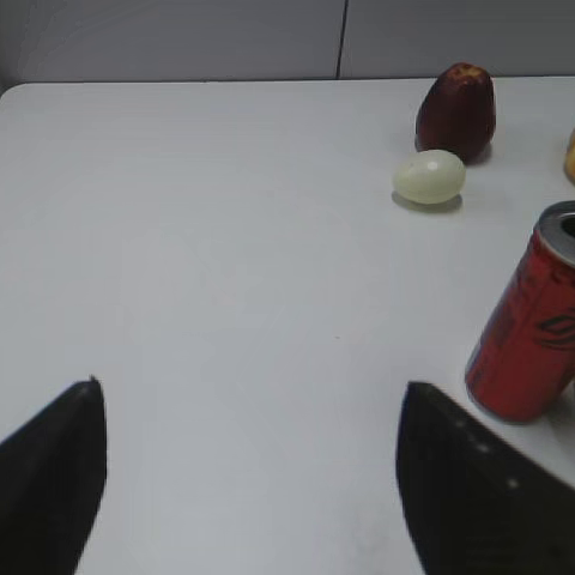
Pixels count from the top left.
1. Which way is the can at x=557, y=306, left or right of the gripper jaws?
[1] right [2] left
1
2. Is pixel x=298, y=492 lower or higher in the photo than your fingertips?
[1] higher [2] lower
2
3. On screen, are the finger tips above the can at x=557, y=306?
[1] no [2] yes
1
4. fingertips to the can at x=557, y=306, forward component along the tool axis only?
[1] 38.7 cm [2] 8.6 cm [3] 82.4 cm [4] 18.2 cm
4
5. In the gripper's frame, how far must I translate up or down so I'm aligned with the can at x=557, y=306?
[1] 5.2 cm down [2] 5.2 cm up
1
